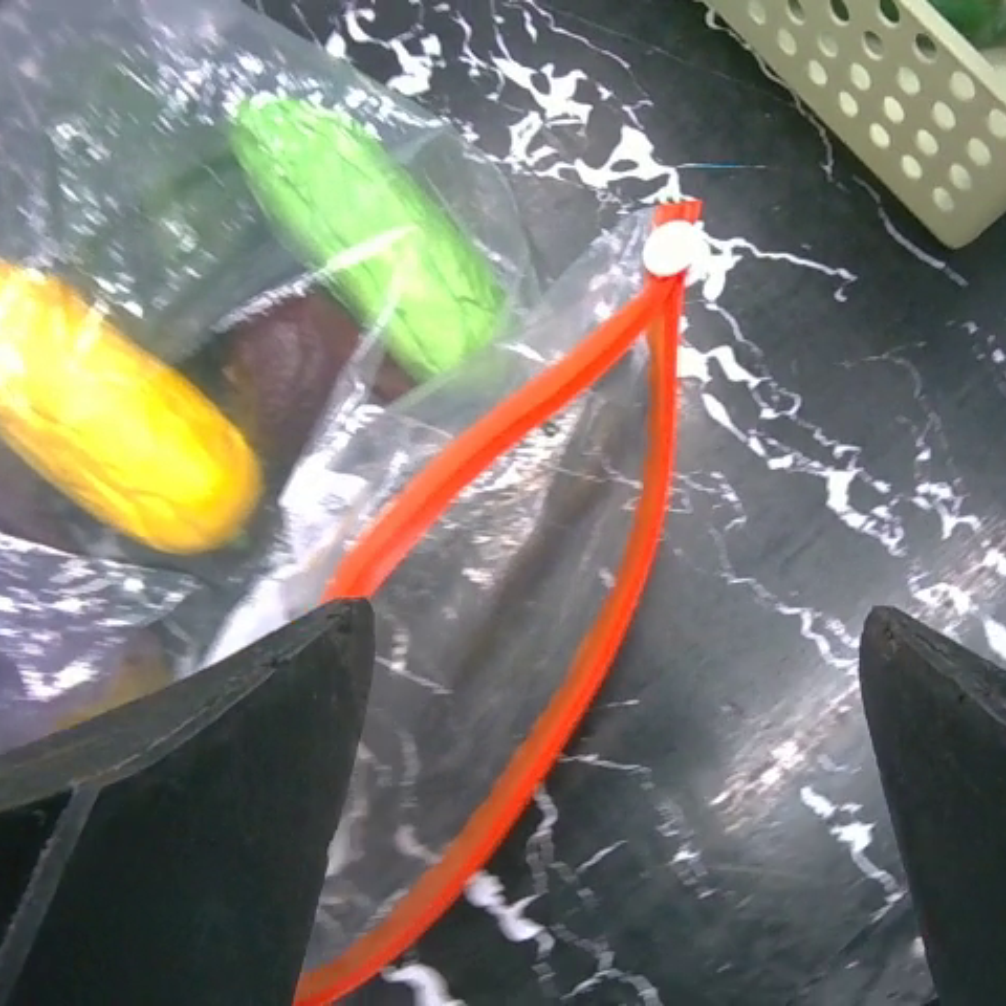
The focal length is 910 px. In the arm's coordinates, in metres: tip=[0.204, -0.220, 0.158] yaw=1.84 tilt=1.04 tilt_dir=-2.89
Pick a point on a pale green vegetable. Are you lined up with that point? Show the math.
Pale green vegetable: pixel (363, 221)
Where the gripper would land if lowered vertically: (607, 639)
Error right in the image ≈ -0.073 m
Error up in the image ≈ 0.122 m
Image right, in the arm's axes = (cos(yaw), sin(yaw)) = (cos(1.84), sin(1.84)) = (-0.266, 0.964)
Image up, in the arm's axes = (-sin(yaw), cos(yaw)) = (-0.964, -0.266)
Move = error right · image right + error up · image up = -0.073 · (-0.266, 0.964) + 0.122 · (-0.964, -0.266) = (-0.098, -0.103) m
Goal = tip + move = (0.204, -0.220) + (-0.098, -0.103) = (0.106, -0.323) m
Distance to move = √((-0.098)² + (-0.103)²) = 0.142 m
Lined up (within 0.02 m)? 0.142 ≥ 0.02, so no
